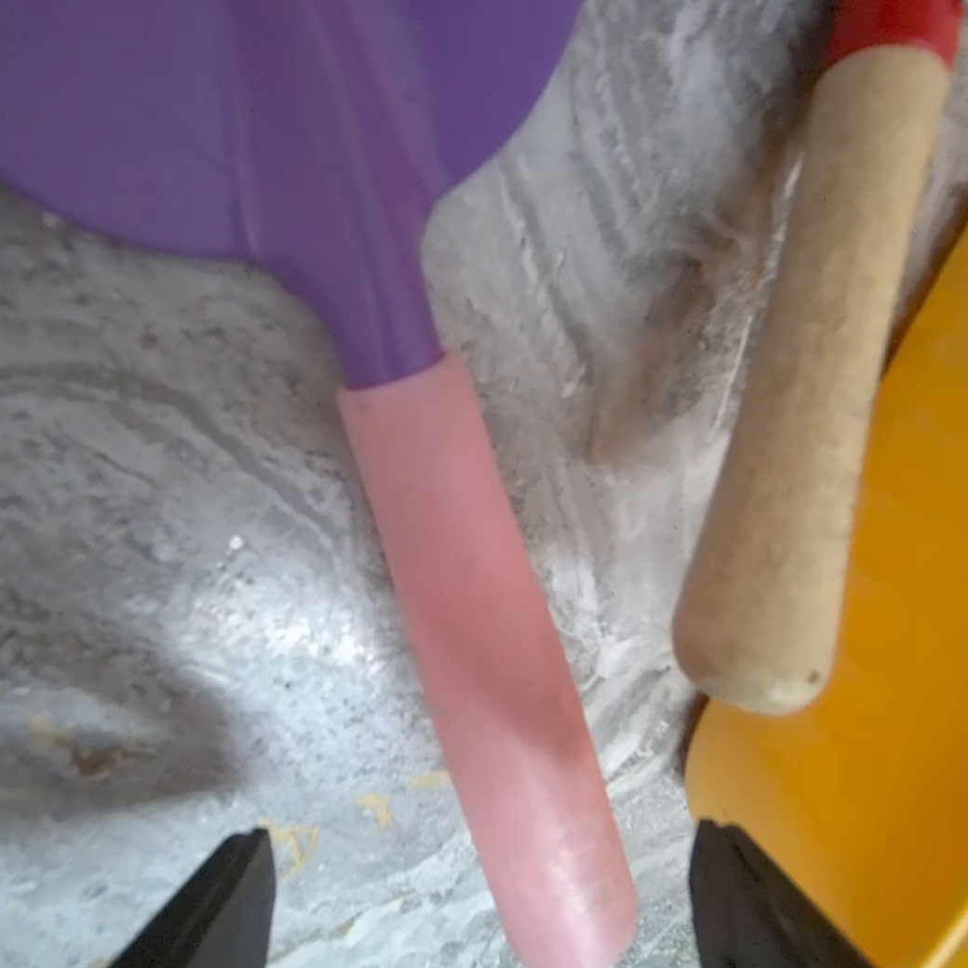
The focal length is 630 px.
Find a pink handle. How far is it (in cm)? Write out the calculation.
Position in the image: (490, 657)
Edges: (425, 697), (562, 652)
Span in pixels = √((562 - 425)² + (697 - 652)²) = 144 px
Physical span ≈ 2.0 cm
Depth = focal length · physical span / span in pixels = 630 · 2.0 / 144 = 8.8 cm
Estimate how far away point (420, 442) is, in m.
0.07
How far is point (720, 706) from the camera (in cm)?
15.4
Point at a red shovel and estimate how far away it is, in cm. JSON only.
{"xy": [756, 626], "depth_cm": 8.5}
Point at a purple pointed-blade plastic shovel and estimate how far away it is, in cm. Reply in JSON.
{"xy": [229, 91], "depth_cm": 6.1}
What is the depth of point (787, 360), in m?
0.09
